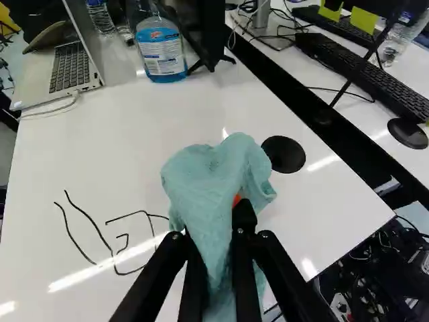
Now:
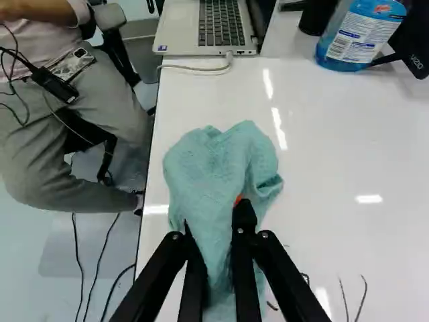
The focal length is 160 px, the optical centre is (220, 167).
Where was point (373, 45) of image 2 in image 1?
[174, 59]
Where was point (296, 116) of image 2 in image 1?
[130, 124]
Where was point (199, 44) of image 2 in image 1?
[50, 92]
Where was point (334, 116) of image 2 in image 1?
[159, 116]
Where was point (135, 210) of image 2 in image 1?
hidden
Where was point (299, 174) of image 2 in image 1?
[127, 165]
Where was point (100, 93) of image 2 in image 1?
out of view
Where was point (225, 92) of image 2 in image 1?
[72, 123]
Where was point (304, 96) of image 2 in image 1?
[138, 108]
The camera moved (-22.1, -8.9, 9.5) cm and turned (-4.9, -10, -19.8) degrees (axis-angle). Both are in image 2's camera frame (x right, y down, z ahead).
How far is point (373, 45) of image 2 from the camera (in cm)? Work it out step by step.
Same point in image 1: (174, 59)
Lens distortion: too large to triangulate
Depth by eye: about 27.5 cm
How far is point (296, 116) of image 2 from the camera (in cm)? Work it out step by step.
Same point in image 1: (130, 124)
Lens distortion: small
Without the rotation = (130, 124) rotated by (4.9, 10, 19.8) degrees = (182, 90)
Shift in x = 182 - 296 = -114 px
Pixels from centre = 182 - 220 = -38 px
Depth = (focal length * move right - pixels from centre * move ahead) / shift = (160 * (-22.1) - (-38) * 9.5) / (-114) = (-3536 - (-361)) / (-114) = -3175 / (-114) = 27.9 cm
